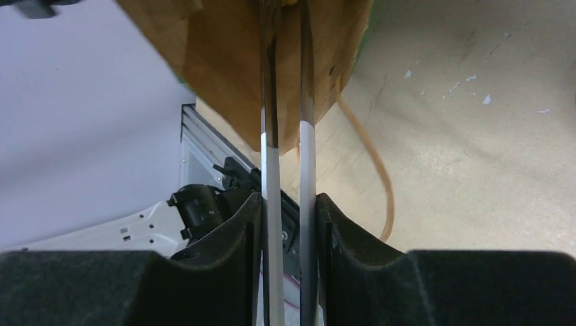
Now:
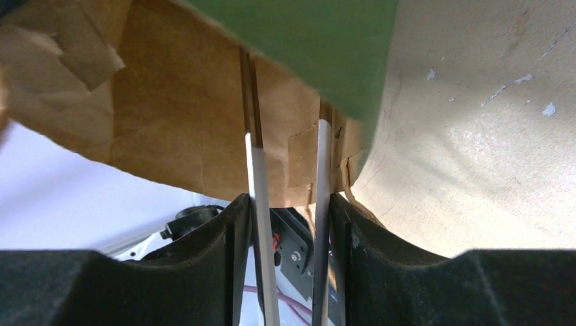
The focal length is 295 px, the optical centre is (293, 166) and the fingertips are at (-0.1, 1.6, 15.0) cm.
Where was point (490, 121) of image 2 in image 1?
[448, 109]
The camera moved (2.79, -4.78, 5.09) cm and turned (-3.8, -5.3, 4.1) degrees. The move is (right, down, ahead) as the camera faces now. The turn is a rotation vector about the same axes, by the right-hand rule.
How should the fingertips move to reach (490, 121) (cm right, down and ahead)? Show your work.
Match in image 1: (448, 109)
Lens distortion: small
With the camera's turn undone = (448, 109) rotated by (3.8, 5.3, -4.1) degrees = (482, 72)
Parallax in y = 72 - 121 = -49 px
Pixels from centre = 72 - 166 = -94 px
Depth = (focal length * move down - pixels from centre * move ahead) / parallax = (295 * (-4.78) - (-94) * 5.09) / (-49) = (-1410.1 - (-478.46)) / (-49) = -931.64 / (-49) = 19.0 cm
Right of the camera: about 12.9 cm
Down from the camera: about -3.0 cm
From the fingertips = (right, down, depth) - fingertips = (12.9, -3.0, 19.0) - (-0.1, 1.6, 15.0) = (13.0, -4.6, 4.0) cm
Between the fingers? no
